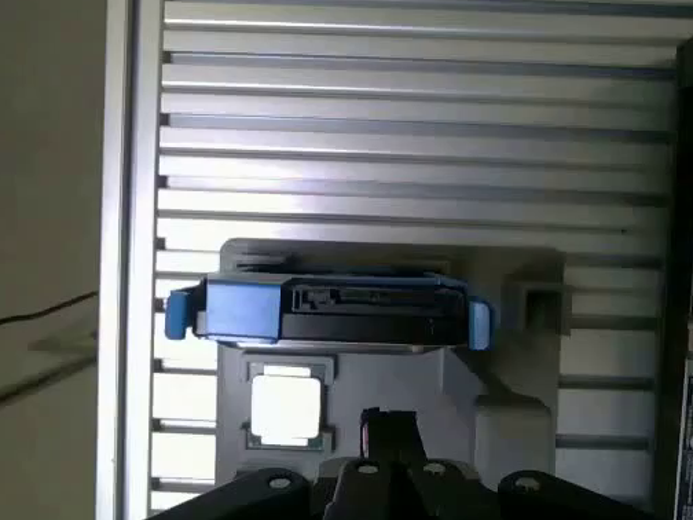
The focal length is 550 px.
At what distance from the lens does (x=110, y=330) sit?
1.150ft

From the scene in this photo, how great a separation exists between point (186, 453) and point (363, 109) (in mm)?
249

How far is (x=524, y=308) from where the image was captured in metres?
0.301

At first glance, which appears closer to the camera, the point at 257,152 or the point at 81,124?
the point at 257,152

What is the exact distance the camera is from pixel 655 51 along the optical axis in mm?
339

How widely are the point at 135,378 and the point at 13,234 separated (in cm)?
103.2

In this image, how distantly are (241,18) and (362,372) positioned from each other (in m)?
0.237

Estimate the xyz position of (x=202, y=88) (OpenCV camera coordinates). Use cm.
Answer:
(-9.2, -11.0, 35.0)

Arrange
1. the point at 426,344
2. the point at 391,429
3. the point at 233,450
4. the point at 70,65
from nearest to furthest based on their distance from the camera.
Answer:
the point at 391,429, the point at 426,344, the point at 233,450, the point at 70,65

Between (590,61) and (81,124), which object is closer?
(590,61)

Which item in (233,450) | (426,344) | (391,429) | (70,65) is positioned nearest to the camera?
(391,429)

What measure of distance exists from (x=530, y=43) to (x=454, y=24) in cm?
4.9

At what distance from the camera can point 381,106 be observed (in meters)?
0.345

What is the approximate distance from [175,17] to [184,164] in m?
0.095

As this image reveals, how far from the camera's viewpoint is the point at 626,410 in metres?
0.343

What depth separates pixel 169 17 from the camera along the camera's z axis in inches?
13.75

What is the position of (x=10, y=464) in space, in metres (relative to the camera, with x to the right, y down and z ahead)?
(-0.753, 0.458, 1.197)

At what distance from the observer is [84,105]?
1.176m

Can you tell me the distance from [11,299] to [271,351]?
1.093 m

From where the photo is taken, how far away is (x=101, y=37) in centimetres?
117.2

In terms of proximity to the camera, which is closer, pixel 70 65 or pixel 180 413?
pixel 180 413

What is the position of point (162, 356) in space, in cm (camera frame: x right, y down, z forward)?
(-11.9, 6.3, 35.1)

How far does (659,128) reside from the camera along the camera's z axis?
1.117 feet
